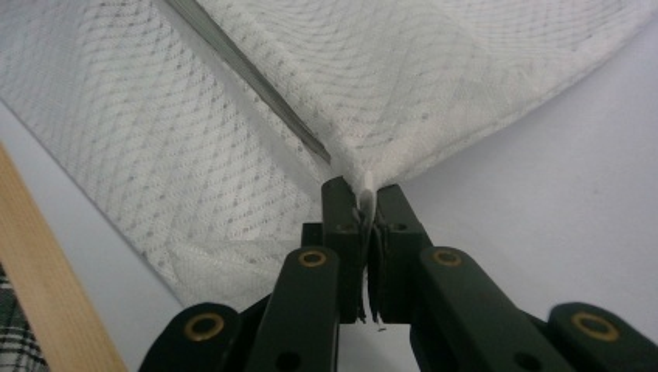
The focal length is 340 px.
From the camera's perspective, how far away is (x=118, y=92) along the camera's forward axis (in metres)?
0.17

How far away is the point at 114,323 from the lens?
0.13 metres

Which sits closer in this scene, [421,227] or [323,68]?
[421,227]

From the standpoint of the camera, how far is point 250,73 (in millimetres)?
160

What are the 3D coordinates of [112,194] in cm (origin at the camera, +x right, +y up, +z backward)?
(-9.1, -0.4, -14.1)

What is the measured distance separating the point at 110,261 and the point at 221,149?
67 mm

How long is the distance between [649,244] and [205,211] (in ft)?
0.58

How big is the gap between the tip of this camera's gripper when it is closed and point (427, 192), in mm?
49

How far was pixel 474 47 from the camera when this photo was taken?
160 millimetres

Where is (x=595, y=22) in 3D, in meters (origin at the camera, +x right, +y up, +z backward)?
(0.138, 0.085, -0.174)

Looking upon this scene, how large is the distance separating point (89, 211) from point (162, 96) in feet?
0.21

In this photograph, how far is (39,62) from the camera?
17.8 centimetres

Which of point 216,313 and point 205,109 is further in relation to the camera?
point 205,109

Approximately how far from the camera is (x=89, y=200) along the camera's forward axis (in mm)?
153

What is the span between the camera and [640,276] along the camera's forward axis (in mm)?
131

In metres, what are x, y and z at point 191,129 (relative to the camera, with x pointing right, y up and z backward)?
(-0.064, 0.026, -0.157)

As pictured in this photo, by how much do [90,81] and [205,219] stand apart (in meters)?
0.11

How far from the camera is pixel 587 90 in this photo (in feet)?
0.54

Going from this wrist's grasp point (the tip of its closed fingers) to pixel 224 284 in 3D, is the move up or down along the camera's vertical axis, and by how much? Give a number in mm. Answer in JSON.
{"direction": "down", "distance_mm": 26}

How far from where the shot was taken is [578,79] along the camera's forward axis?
0.16 m

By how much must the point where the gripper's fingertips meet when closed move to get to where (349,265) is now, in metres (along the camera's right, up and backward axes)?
(-0.004, -0.012, 0.036)

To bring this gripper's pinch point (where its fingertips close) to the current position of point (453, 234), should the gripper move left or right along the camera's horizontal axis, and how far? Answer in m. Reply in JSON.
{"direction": "right", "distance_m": 0.044}

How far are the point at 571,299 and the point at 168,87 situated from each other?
0.661ft

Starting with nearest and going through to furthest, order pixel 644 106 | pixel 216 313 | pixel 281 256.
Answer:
pixel 216 313
pixel 281 256
pixel 644 106

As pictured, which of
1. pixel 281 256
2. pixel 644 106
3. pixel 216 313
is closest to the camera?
pixel 216 313

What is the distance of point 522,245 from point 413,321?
88mm

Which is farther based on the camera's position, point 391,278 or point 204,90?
point 204,90
